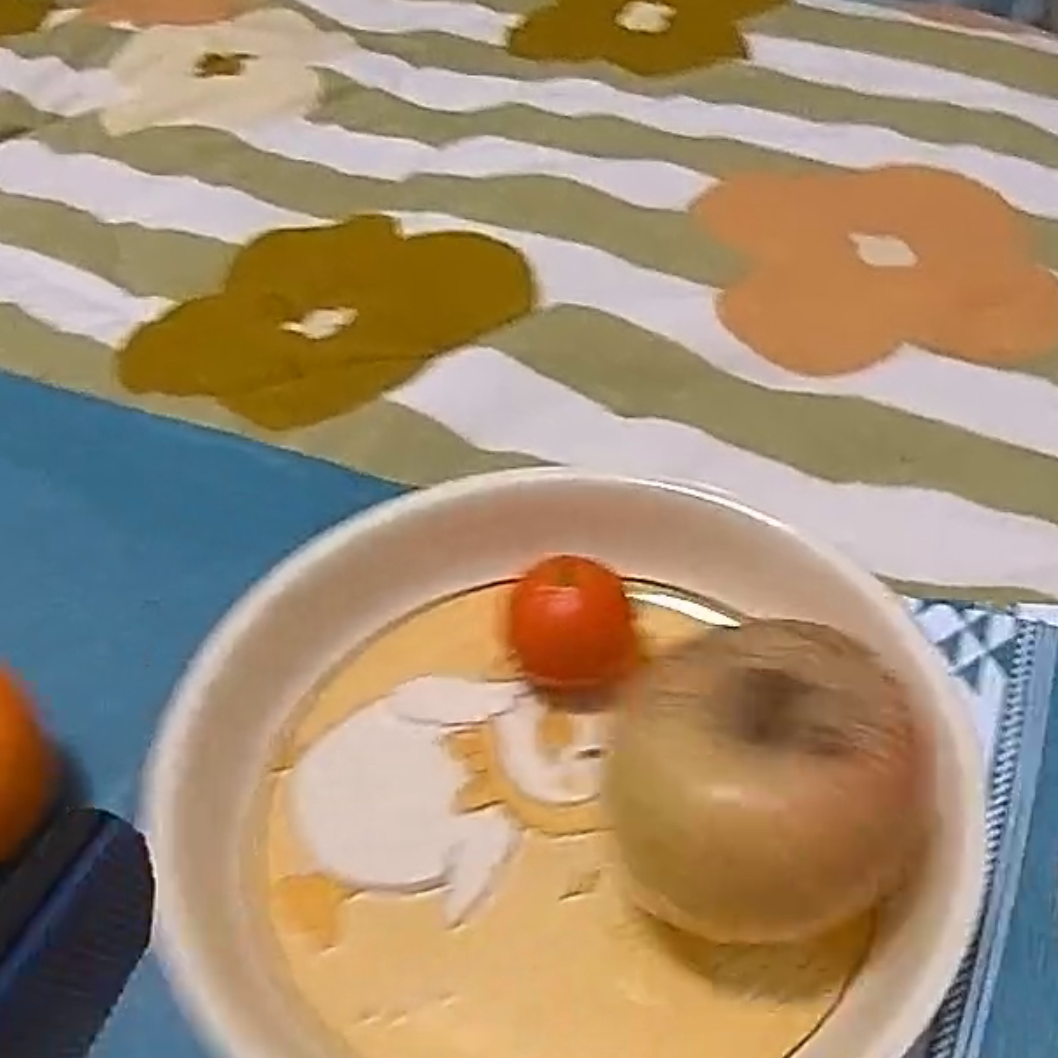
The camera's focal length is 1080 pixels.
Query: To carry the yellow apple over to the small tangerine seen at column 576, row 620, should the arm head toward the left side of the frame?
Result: Yes.
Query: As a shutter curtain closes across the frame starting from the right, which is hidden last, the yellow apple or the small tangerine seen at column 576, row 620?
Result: The small tangerine.
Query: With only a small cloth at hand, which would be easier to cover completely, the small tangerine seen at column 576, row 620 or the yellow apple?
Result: The small tangerine.
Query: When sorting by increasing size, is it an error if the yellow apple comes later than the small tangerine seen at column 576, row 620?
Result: No.
